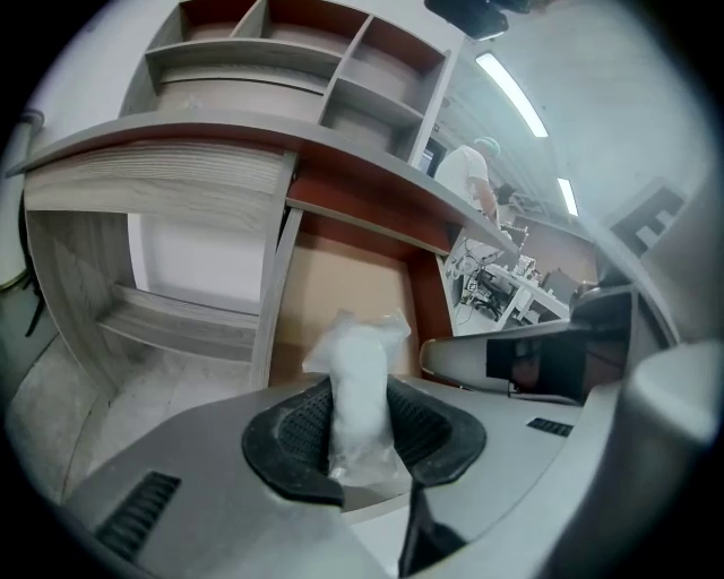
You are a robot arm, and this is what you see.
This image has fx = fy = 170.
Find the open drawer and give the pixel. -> (339, 283)
